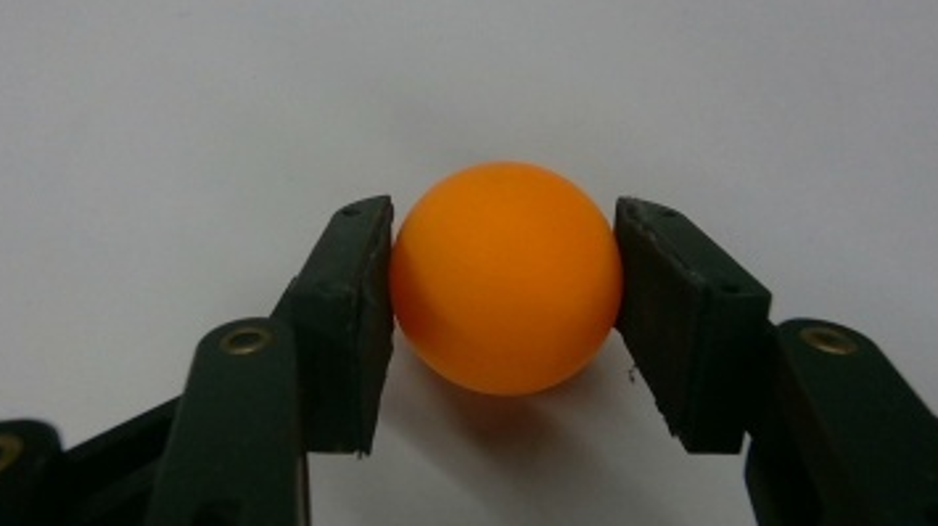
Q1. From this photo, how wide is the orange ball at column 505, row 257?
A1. The orange ball at column 505, row 257: about 3.3 centimeters.

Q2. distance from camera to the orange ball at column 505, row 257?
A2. 7.7 centimeters from the camera.

